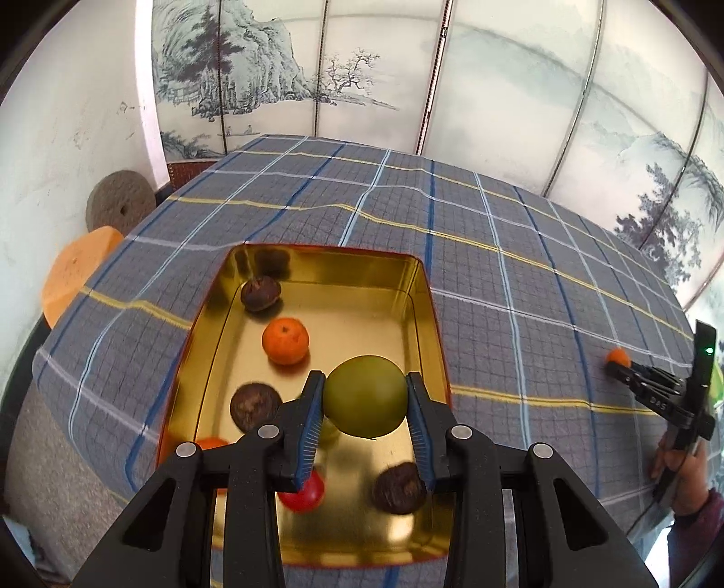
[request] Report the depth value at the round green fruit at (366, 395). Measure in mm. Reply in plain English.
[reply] About 99 mm.
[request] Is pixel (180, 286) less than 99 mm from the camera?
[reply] no
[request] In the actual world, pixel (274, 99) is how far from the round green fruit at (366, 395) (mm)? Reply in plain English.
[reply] My estimate is 1296 mm.
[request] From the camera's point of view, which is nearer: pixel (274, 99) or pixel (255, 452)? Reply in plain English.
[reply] pixel (255, 452)
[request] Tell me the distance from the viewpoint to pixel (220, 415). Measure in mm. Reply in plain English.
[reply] About 180 mm.
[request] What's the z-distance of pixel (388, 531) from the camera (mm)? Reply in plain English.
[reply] Roughly 142 mm.
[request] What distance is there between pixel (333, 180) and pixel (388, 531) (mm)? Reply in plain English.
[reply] Looks like 469 mm.
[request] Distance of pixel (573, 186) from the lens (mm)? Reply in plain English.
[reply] The camera is 724 mm from pixel (573, 186).
